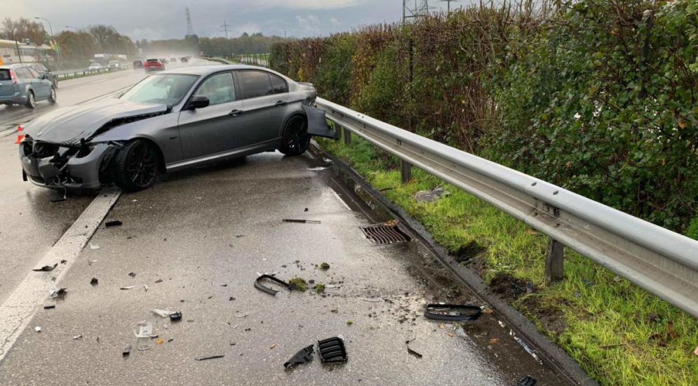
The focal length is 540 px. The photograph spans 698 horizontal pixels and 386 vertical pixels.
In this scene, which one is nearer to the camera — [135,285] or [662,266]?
[662,266]

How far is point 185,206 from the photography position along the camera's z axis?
664 centimetres

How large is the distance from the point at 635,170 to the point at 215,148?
585cm

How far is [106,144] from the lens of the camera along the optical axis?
6945 mm

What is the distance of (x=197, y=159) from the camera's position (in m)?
8.00

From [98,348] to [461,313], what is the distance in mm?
2422

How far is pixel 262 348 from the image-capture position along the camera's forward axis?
134 inches

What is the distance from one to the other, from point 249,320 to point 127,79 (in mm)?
49397

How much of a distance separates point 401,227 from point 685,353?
3.13 meters

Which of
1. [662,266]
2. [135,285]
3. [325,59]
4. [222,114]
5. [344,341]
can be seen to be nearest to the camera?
[662,266]

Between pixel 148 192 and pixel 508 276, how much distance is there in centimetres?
505

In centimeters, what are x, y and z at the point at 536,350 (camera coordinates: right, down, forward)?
(115, 97, 332)

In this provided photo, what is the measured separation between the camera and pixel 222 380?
121 inches

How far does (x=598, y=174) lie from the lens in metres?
4.67

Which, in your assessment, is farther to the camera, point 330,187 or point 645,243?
point 330,187

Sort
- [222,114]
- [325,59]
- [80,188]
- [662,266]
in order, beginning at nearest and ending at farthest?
[662,266] < [80,188] < [222,114] < [325,59]

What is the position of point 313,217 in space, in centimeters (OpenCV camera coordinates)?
(-41, 28, 616)

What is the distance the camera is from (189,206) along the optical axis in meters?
6.64

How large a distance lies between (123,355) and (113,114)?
15.6 ft

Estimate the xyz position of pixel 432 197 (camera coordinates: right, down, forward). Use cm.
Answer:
(100, 5, 651)

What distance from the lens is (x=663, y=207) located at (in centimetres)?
445

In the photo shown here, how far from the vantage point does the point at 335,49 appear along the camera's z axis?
14570 mm

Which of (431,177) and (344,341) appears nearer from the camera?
(344,341)
